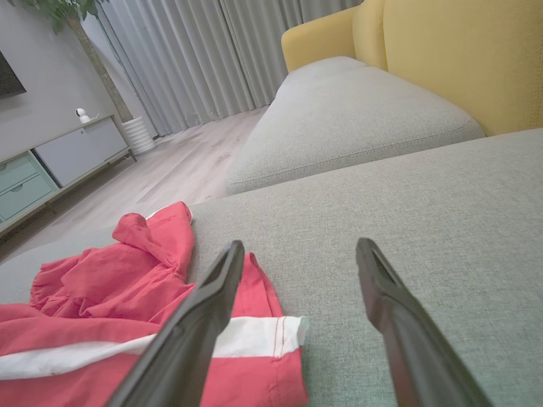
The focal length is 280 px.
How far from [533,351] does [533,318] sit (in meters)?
0.02

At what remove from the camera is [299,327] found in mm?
154

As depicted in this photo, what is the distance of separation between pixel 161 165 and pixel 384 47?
193.4cm

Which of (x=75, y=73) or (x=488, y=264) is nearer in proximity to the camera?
(x=488, y=264)

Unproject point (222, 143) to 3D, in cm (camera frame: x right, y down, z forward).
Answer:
(-42.5, -51.5, 252.6)

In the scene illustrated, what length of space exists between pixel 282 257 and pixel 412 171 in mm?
193

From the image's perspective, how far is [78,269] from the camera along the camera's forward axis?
0.812 feet

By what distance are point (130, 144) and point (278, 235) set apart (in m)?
3.22

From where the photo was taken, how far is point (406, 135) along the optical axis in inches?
20.54

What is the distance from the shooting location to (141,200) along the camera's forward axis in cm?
185.5

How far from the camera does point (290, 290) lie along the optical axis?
207 mm

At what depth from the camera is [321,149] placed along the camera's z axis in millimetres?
574

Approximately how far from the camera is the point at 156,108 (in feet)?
12.70

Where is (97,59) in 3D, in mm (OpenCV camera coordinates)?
(-1762, -1460, 3056)

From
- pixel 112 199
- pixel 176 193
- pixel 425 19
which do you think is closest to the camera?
pixel 425 19

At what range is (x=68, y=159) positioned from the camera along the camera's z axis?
229.1cm

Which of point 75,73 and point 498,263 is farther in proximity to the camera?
point 75,73

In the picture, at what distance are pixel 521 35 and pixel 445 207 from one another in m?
0.39

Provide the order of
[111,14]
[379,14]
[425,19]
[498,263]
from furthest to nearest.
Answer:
[111,14], [379,14], [425,19], [498,263]

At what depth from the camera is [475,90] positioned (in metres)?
0.55

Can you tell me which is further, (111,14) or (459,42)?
(111,14)

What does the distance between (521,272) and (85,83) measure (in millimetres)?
3688

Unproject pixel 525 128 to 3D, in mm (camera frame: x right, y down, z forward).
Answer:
(436, -132, 443)
